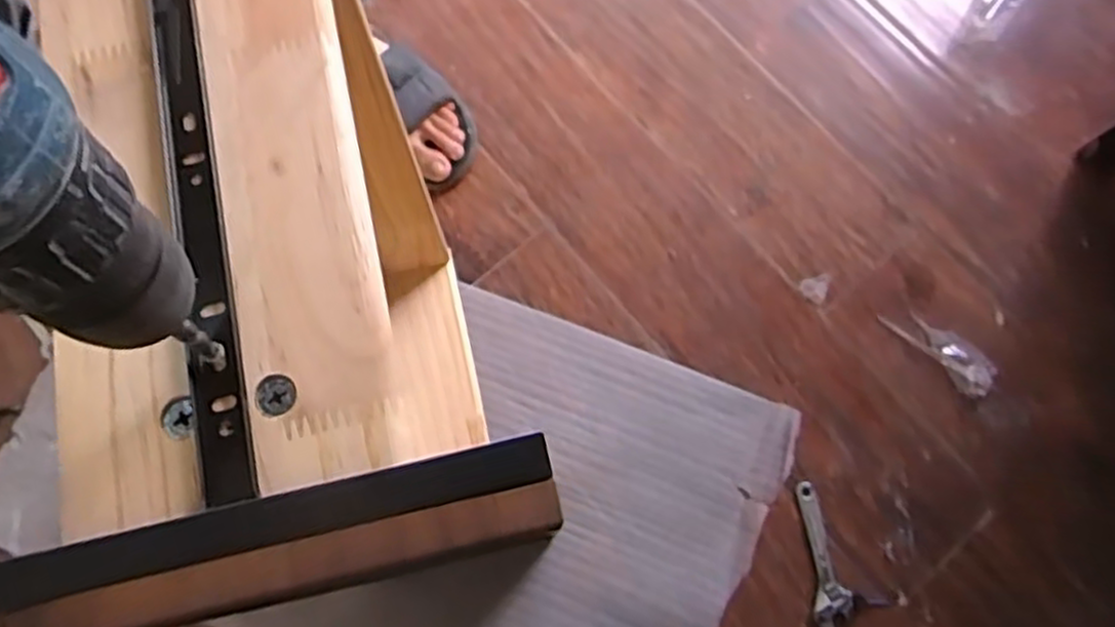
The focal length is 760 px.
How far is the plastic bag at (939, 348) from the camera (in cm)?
82.6
